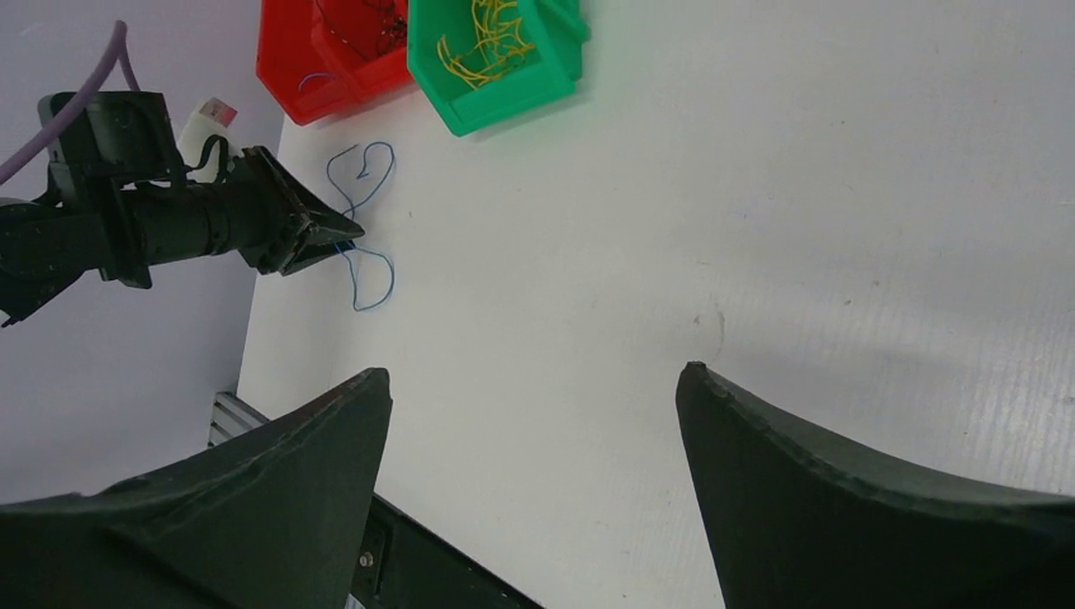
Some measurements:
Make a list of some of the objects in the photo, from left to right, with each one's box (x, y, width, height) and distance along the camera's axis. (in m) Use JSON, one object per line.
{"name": "red plastic bin", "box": [256, 0, 104, 126], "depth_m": 0.599}
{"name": "red plastic bin", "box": [311, 0, 102, 104], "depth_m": 0.535}
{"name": "green plastic bin", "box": [407, 0, 182, 136], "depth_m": 0.386}
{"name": "yellow string", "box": [436, 0, 99, 90], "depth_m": 0.465}

